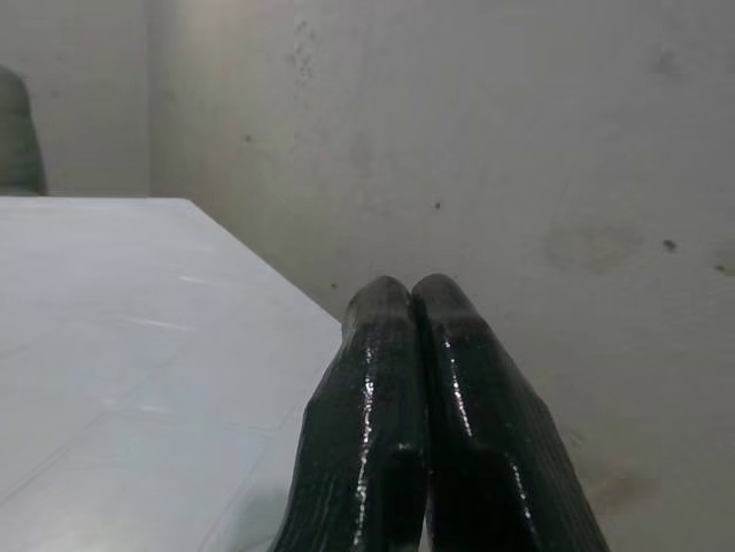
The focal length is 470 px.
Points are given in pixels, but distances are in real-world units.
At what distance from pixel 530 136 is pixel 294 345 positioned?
0.935 ft

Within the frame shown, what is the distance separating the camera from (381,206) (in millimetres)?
633

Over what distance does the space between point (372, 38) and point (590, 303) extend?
1.411ft

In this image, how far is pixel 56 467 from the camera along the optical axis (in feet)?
0.833

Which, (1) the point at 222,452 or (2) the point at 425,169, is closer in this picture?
(1) the point at 222,452

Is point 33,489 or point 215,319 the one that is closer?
point 33,489

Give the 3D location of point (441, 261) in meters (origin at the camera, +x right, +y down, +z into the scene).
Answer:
(0.088, -0.010, 0.541)

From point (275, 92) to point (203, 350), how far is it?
59.5 centimetres

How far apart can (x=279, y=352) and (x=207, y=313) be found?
99mm

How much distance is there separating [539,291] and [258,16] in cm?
72.1

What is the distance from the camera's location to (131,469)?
0.257m

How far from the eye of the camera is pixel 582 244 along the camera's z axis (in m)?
0.399

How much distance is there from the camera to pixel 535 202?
431 mm

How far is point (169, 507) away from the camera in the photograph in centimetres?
23.7

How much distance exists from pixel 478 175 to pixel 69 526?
1.400 ft

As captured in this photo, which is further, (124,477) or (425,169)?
(425,169)

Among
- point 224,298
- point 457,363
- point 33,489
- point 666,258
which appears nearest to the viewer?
point 457,363

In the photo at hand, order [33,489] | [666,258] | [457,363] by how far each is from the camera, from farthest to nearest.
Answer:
[666,258] > [33,489] > [457,363]

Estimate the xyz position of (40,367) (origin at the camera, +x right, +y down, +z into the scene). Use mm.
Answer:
(-236, 70, 339)

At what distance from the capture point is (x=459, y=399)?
63 millimetres

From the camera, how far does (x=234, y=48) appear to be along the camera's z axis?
0.918 m

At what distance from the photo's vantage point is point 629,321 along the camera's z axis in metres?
0.372

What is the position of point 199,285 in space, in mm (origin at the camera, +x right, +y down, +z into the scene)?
(-178, 16, 499)
